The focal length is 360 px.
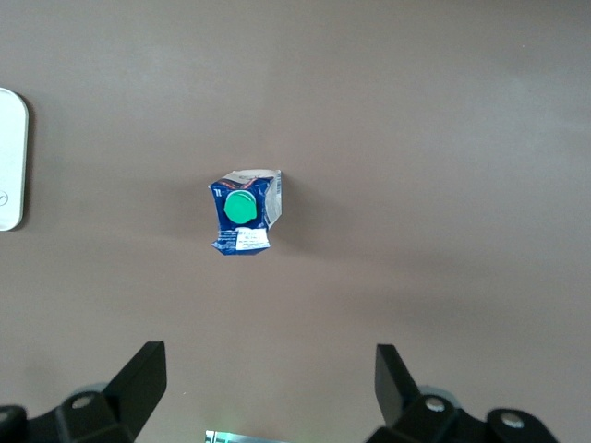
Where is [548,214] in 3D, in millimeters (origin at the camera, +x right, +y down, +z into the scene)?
(393, -13, 557)

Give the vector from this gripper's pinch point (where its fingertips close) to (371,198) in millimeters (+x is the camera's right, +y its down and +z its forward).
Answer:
(126, -97, 395)

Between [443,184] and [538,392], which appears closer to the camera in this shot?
[443,184]

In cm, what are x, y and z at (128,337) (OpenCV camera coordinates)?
(-29.5, 20.0, 62.0)

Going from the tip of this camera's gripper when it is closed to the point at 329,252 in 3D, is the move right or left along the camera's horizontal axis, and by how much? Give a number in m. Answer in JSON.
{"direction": "right", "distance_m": 0.061}

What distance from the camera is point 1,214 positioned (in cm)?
57.0

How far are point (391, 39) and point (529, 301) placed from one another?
1.551ft

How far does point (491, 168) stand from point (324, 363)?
0.420 m

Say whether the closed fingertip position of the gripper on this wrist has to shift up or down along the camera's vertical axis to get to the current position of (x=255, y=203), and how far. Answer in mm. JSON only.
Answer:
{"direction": "up", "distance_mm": 80}

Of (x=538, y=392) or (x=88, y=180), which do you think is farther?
(x=538, y=392)

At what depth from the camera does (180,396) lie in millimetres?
643

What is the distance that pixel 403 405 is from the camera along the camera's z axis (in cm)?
11.3

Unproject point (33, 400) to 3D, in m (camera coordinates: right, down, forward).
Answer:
(-0.486, 0.326, 0.651)

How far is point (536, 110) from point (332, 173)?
0.315 metres

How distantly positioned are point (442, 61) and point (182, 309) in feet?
1.855

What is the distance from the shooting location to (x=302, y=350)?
0.617 metres

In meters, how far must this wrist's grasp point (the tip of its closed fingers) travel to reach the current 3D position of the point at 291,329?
0.462

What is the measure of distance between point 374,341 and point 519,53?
496mm

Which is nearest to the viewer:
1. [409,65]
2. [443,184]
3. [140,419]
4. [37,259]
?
[140,419]

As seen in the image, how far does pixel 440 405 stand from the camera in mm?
102

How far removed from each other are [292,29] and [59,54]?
1.135 feet

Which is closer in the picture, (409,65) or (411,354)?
(409,65)

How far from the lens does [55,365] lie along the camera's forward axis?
0.635 meters

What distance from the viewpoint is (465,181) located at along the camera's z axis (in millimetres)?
549

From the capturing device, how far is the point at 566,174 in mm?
543

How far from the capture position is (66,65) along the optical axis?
52.7 cm

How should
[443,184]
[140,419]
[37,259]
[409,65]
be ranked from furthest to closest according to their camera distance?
[37,259], [443,184], [409,65], [140,419]
